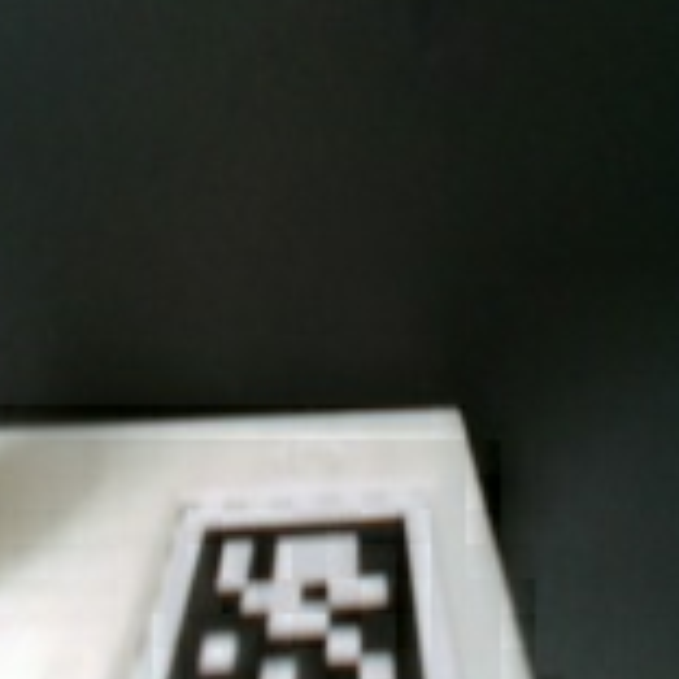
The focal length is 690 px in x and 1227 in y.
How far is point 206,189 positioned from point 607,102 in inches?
1.93

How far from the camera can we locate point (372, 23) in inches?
3.20

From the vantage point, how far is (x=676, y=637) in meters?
0.095

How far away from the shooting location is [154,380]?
0.289 ft

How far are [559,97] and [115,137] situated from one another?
0.053 metres

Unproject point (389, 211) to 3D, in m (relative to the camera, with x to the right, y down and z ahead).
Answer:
(0.006, -0.009, 0.085)

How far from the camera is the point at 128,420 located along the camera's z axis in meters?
0.089

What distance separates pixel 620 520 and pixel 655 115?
0.031m

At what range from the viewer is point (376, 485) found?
0.252 feet

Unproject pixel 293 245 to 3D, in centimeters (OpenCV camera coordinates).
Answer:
(-0.6, -0.7, 8.6)

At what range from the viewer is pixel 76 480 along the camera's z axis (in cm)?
7.9

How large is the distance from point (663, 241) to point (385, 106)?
0.120 feet

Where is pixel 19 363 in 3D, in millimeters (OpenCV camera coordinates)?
(-40, 2, 88)

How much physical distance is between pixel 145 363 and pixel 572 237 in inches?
2.15

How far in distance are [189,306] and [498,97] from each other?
0.134 feet

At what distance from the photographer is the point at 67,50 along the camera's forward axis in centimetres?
8.2

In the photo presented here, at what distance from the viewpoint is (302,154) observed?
0.084 meters

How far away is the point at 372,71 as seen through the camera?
0.270 ft
